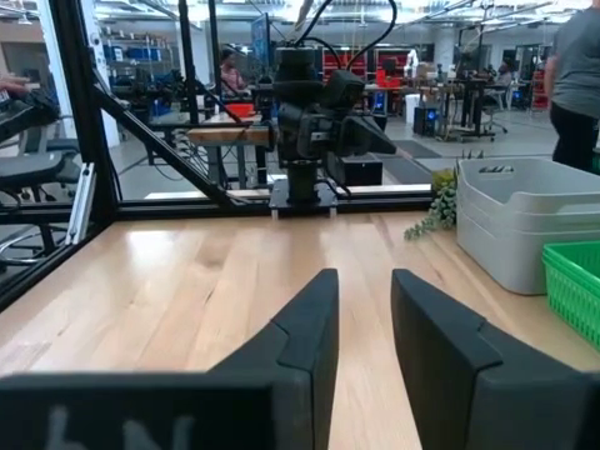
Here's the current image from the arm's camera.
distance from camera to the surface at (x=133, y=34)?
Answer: 418.8 cm from the camera.
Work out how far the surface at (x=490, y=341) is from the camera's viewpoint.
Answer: 6.4 cm.
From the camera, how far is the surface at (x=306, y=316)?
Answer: Around 7.5 cm.
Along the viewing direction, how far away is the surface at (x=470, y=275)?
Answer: The camera is 50.5 cm from the surface at (x=470, y=275).
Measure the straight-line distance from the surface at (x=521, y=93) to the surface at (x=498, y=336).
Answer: 527.2 cm
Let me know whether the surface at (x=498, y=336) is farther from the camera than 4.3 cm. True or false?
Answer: True
